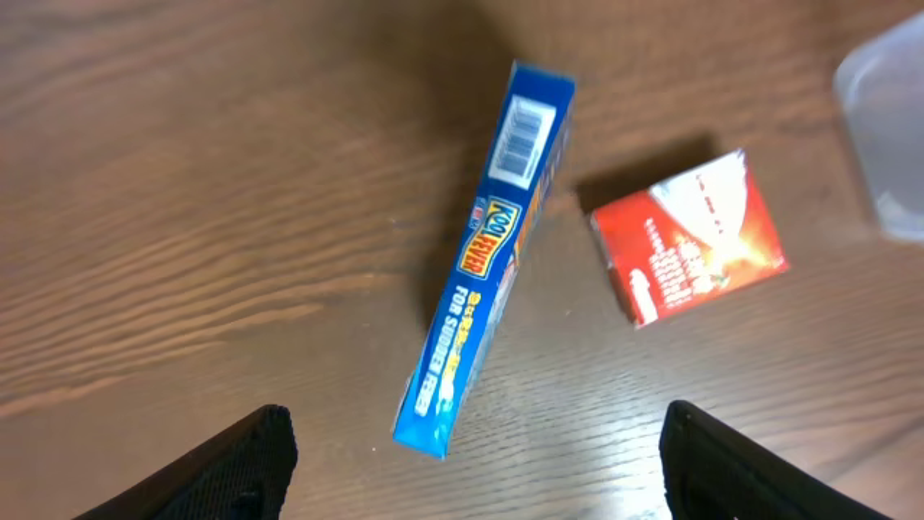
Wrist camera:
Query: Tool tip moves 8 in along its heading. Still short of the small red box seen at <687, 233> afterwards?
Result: Nope.
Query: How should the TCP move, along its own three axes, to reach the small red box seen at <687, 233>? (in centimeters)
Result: 12.0 cm to the right, 2.5 cm down, 16.2 cm forward.
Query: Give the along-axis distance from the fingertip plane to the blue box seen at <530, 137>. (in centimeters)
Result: Approx. 12.1 cm.
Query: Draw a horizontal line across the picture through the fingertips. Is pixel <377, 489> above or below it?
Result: Below.
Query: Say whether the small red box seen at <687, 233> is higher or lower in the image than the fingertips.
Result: Higher.
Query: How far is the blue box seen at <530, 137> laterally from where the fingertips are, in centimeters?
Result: 2.7 cm to the right.
